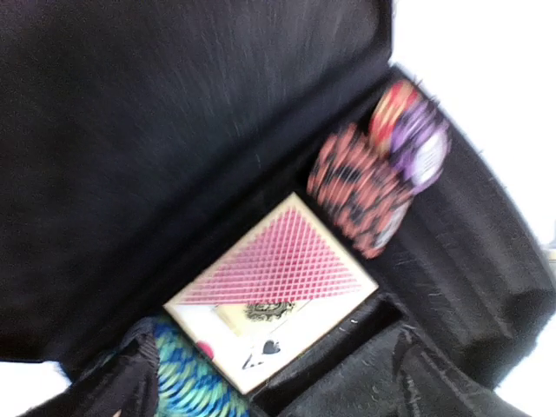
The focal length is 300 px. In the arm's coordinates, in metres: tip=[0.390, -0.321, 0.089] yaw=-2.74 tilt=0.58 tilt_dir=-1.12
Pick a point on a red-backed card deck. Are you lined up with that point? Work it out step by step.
Red-backed card deck: at (287, 282)
Where the gripper would land: (279, 319)
Gap right in the image ≈ 0.004 m
Gap up in the image ≈ 0.019 m
Image right, in the arm's axes = (cos(yaw), sin(yaw)) = (cos(-2.74), sin(-2.74)) = (-0.920, -0.391)
Image up, in the arm's axes = (-sin(yaw), cos(yaw)) = (0.391, -0.920)
Move = gap right × image right + gap up × image up = 0.004 × (-0.920, -0.391) + 0.019 × (0.391, -0.920) = (0.004, -0.019) m
Target = tip + move = (0.390, -0.321) + (0.004, -0.019) = (0.394, -0.340) m
Distance to move = √(0.004² + (-0.019)²) = 0.019 m
Lined up (within 0.02 m)? 0.019 < 0.02, so yes
